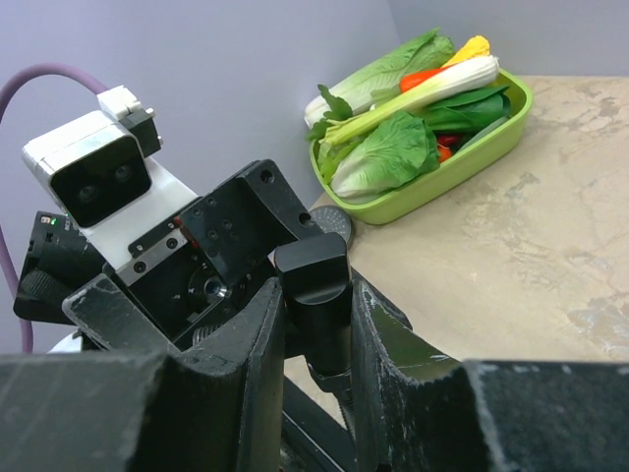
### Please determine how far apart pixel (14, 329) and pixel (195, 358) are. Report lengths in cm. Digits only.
63.4

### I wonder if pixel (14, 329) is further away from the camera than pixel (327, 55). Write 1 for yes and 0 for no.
0

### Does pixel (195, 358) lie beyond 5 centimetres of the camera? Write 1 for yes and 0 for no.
1

